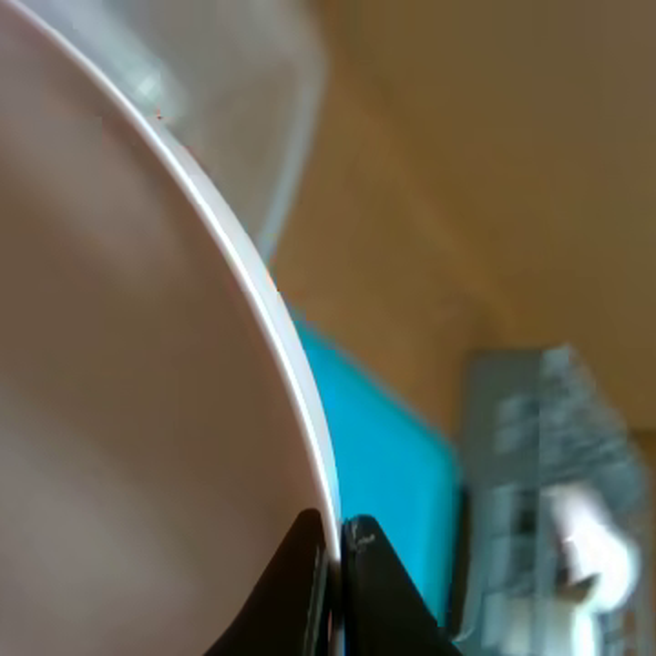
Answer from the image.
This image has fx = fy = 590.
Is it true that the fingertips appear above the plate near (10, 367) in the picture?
No.
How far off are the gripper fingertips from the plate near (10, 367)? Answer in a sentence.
The plate near (10, 367) sits 70 mm from the gripper's fingertips.
